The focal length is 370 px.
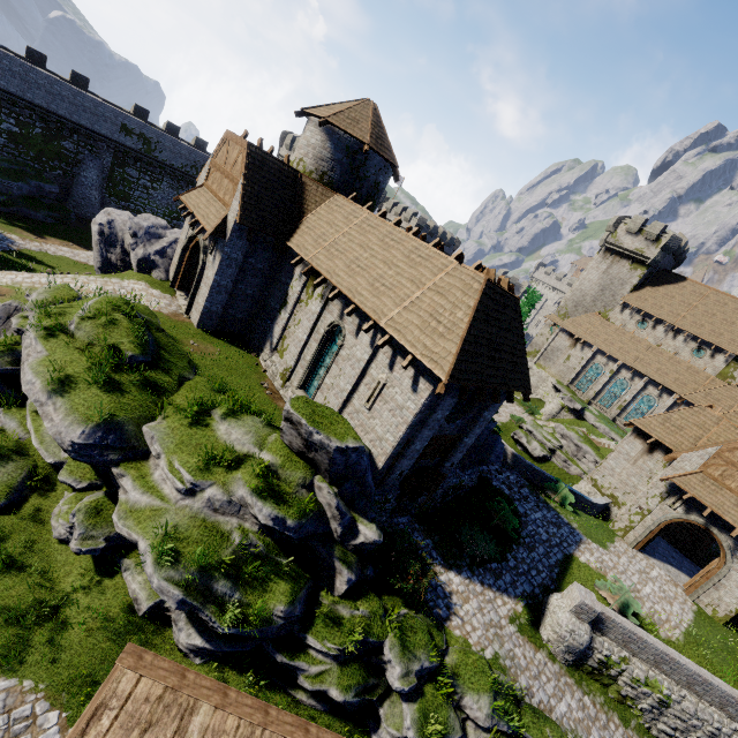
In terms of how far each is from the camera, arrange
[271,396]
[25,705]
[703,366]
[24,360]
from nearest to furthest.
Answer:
[25,705]
[24,360]
[271,396]
[703,366]

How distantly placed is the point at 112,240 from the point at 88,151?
20.0 meters

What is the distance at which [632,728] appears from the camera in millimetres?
15664

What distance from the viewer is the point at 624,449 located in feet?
84.8

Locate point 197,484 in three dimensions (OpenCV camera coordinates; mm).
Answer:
(-4956, 3354, 10680)

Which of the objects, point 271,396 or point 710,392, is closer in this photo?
point 271,396

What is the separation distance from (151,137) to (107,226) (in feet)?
66.1

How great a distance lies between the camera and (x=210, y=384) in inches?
583

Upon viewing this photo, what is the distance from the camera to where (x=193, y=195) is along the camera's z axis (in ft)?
65.5

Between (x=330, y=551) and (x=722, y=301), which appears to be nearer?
(x=330, y=551)

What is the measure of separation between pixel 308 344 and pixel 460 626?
13.0 meters

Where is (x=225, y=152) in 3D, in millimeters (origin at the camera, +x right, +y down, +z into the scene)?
(-7319, -11023, 18812)

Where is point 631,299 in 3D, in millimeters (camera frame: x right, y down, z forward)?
(31215, -8301, 43906)

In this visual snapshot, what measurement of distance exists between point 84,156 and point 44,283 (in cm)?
2439

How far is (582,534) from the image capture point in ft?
68.6

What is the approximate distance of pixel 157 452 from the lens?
36.4ft

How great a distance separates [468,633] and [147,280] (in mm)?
23670

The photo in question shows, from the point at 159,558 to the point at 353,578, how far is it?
18.4ft

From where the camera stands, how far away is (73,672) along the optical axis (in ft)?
30.8

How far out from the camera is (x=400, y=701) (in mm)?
11531

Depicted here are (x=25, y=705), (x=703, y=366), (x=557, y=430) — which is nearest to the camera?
(x=25, y=705)

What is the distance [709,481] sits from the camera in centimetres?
2045
